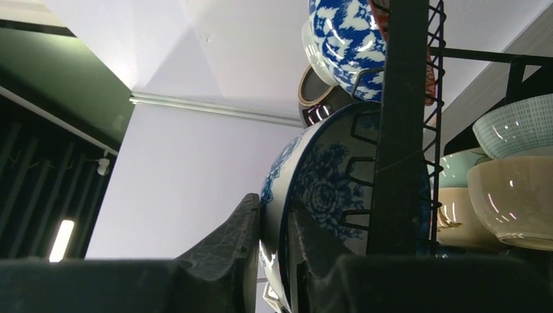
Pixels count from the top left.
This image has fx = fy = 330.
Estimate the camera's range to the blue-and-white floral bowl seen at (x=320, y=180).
16.1cm
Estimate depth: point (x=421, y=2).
14.8cm
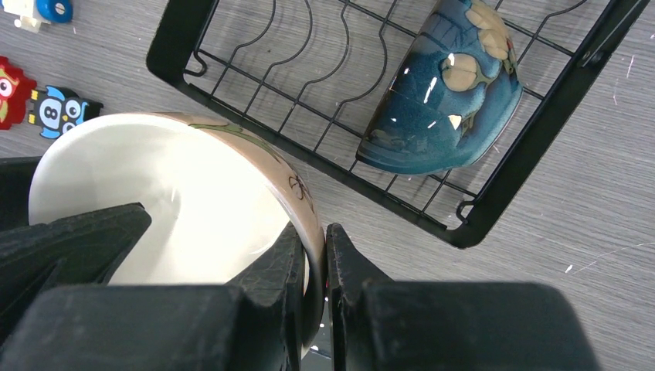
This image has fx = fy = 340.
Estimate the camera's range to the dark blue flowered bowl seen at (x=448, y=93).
16.7cm
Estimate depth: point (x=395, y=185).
30.5cm
